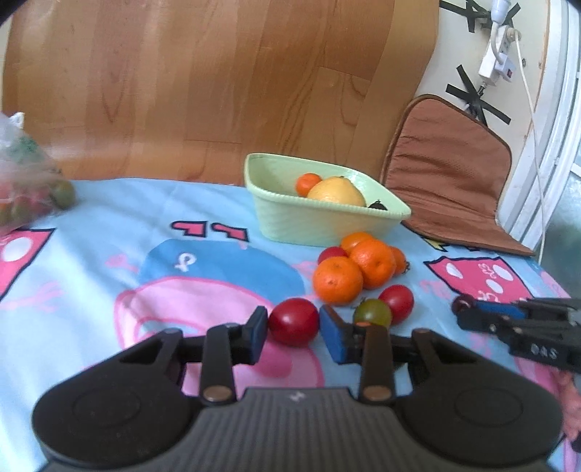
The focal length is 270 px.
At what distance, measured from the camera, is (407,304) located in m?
0.18

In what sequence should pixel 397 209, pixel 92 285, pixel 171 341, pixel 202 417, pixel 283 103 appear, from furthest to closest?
1. pixel 283 103
2. pixel 397 209
3. pixel 92 285
4. pixel 171 341
5. pixel 202 417

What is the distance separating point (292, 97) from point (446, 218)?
333mm

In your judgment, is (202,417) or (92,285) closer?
(202,417)

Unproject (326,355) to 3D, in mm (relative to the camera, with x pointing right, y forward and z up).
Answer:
(18, 158, -66)

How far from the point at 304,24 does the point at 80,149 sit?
390 millimetres

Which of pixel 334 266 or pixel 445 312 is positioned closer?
pixel 334 266

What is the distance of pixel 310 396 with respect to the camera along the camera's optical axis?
0.06 m

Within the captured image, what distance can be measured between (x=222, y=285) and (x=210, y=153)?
0.879 ft

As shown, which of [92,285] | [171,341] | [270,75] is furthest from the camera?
[270,75]

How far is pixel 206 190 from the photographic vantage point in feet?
1.06

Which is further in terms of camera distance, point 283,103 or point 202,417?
point 283,103

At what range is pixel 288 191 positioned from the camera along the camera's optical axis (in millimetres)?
375

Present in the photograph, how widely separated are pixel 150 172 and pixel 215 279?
25.9 centimetres

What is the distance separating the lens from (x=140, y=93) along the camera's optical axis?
0.976 feet

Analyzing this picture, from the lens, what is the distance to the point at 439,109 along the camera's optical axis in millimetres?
388

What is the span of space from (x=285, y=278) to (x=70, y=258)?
18.3cm

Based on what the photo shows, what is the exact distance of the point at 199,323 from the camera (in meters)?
0.16

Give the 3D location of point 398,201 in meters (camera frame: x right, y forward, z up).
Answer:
(0.113, 0.286, 0.054)

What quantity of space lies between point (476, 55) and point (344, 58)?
0.30m

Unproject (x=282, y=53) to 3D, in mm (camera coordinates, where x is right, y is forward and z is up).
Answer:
(-21, 302, 272)

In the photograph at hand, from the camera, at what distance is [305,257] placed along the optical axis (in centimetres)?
24.6

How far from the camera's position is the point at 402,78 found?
0.35 meters
